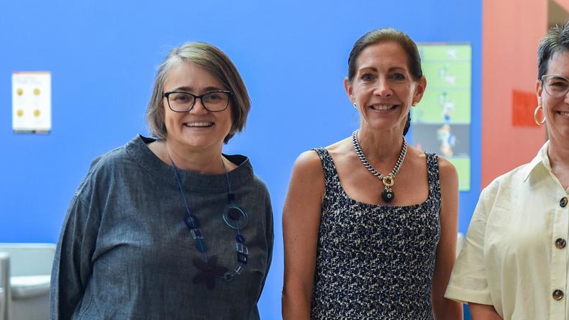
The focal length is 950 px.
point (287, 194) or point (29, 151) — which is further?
point (29, 151)

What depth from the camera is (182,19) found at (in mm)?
8057

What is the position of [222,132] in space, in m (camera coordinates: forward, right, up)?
(2.53, -0.16, 0.07)

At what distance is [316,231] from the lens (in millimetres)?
2520

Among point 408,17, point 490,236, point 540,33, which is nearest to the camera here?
point 490,236

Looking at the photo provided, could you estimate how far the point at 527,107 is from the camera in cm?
857

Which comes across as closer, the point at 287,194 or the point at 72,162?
the point at 287,194

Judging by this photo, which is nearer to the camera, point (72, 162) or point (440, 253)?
point (440, 253)

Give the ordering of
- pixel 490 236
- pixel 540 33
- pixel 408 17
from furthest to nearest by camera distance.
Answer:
pixel 540 33 → pixel 408 17 → pixel 490 236

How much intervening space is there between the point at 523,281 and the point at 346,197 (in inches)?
20.1

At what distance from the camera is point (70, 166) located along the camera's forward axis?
336 inches

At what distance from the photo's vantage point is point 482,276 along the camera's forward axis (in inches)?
96.5

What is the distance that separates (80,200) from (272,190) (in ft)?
17.5

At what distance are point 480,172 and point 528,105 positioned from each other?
1.52 metres

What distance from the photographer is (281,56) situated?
7.83m

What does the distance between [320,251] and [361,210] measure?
0.16 m

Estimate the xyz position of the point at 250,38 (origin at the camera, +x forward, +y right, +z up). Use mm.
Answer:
(7902, -274, 1007)

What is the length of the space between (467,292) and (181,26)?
5.96m

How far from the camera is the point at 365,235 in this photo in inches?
97.4

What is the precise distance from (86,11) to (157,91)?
602 centimetres

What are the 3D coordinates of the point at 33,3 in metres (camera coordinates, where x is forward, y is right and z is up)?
(8.50, -2.17, 1.35)

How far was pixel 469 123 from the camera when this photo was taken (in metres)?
7.42

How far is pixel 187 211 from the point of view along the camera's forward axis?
2490 mm
